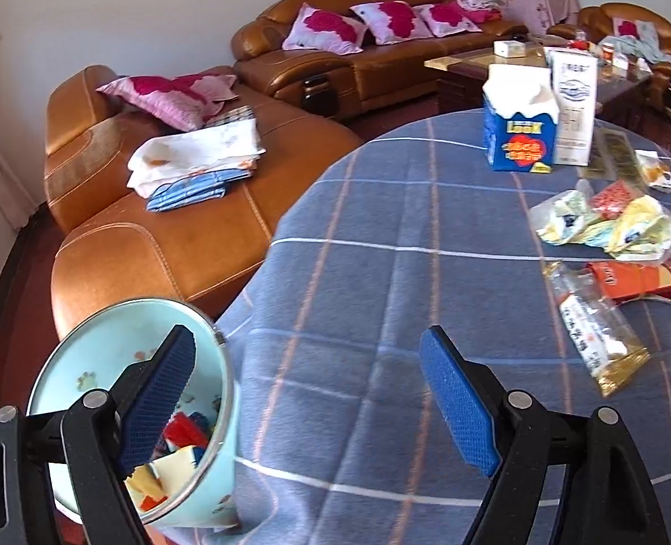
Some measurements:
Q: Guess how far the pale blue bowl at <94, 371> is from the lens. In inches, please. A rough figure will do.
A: 12 in
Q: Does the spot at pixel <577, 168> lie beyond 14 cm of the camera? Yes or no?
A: yes
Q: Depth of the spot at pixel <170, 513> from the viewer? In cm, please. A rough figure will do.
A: 16 cm
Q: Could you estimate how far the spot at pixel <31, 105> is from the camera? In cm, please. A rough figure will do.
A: 147 cm
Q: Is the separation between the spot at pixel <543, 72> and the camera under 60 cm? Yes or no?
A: yes
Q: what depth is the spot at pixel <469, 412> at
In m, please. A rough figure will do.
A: 0.08 m
